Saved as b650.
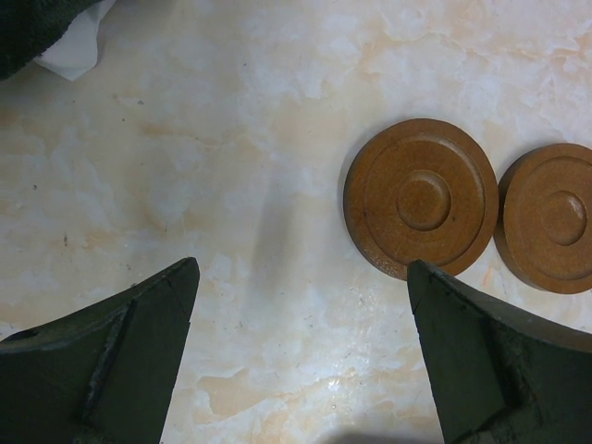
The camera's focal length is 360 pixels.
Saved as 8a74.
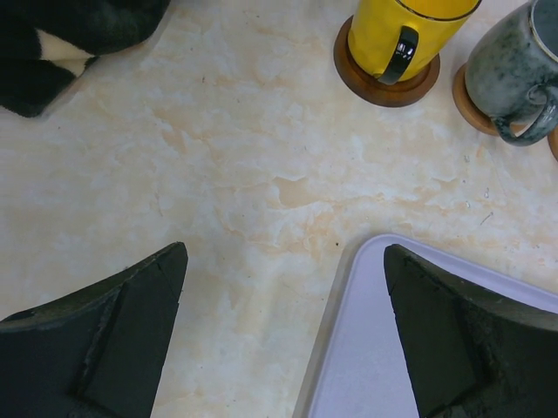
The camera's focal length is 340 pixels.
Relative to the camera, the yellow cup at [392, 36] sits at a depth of 268 mm.
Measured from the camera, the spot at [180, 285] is 145 mm away.
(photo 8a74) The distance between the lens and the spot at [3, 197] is 264 mm.
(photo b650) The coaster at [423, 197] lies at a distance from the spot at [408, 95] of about 71 mm.
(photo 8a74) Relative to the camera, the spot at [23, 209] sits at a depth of 264 mm.
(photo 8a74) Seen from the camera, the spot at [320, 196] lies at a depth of 300 mm.
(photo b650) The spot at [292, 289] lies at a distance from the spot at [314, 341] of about 37 mm.
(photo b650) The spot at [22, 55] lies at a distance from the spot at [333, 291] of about 198 mm.
